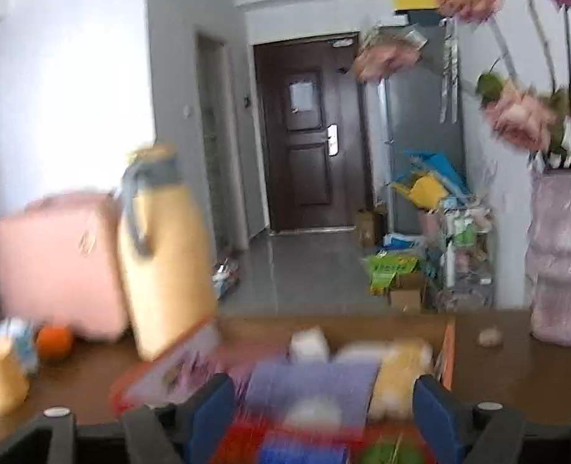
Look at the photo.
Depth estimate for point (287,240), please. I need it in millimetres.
4804 mm
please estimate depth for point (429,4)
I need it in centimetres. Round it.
288 cm
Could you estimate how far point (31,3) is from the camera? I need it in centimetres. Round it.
291 cm
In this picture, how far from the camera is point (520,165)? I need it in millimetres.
1547 mm
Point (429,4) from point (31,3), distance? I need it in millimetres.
2968 mm
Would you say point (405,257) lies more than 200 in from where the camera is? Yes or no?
no
